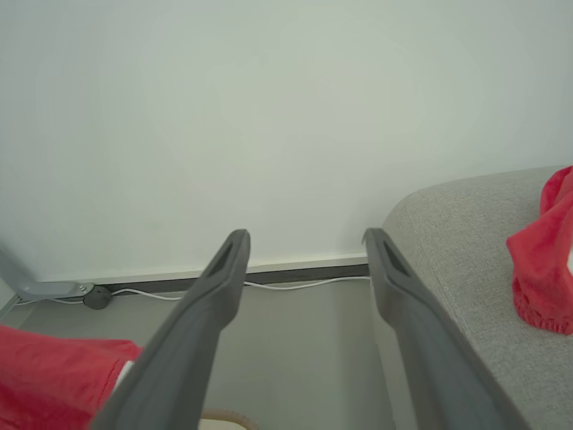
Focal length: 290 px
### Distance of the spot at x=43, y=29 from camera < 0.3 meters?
No.

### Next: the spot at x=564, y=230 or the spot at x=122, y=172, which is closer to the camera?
The spot at x=564, y=230.

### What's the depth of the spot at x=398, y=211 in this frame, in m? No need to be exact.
0.38 meters.

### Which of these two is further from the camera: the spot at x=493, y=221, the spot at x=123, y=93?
The spot at x=123, y=93.

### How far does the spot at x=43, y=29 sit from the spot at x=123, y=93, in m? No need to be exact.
0.13 meters.

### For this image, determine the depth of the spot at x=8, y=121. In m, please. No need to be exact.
0.50 meters.

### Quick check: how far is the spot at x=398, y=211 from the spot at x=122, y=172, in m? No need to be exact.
0.48 meters.

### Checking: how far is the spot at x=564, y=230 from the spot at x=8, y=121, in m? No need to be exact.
0.73 meters.

